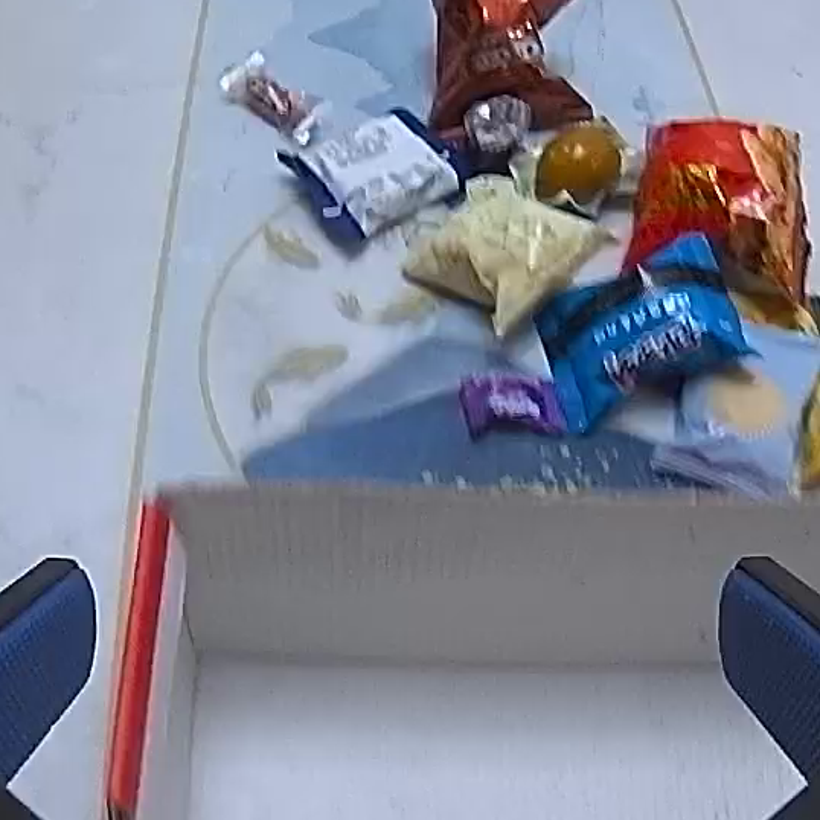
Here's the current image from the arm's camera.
Working left-to-right across the frame, which of the small purple candy wrapper at [493, 397] and the blue packet at [669, 322] gets handled last, the small purple candy wrapper at [493, 397] or the blue packet at [669, 322]?

the blue packet

To make space for a caption beside the blue packet at [669, 322], away from the small purple candy wrapper at [493, 397], should the image be padded on the right or left edge?

right

